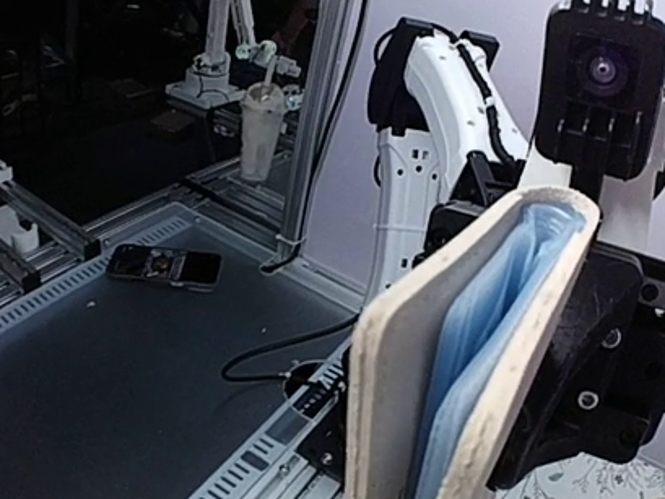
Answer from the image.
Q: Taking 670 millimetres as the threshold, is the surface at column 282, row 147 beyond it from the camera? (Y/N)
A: Y
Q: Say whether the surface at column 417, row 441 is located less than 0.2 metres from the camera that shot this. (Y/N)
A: Y
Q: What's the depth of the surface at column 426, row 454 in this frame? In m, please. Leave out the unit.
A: 0.066
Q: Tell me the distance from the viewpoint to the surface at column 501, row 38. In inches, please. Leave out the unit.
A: 23.3
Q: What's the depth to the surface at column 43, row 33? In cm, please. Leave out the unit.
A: 271.5
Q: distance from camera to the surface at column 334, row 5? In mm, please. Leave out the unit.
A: 661
